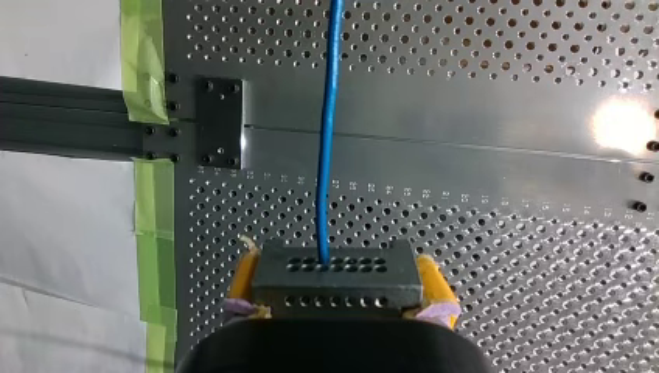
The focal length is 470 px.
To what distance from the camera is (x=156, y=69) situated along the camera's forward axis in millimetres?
522

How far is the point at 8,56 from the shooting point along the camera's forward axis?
0.55 m

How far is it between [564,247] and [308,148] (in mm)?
289

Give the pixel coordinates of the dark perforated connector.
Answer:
[338,277]

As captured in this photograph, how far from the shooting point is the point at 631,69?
438 millimetres

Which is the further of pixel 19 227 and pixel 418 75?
pixel 19 227

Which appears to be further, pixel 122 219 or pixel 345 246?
pixel 122 219

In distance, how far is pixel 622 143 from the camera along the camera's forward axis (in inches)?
17.90

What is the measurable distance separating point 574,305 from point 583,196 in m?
0.12

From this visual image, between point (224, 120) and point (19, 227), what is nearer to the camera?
point (224, 120)

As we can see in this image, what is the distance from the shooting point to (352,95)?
0.49m

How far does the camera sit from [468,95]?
470 mm

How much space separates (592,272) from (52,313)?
68.0 cm

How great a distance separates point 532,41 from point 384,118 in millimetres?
157

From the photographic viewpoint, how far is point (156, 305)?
1.975 feet

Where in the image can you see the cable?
[328,140]

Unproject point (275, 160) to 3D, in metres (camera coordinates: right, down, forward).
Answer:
(-0.063, -0.044, 0.525)

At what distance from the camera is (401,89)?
48.1cm

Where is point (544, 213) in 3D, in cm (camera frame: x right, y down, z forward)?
(22.0, 1.5, 48.4)
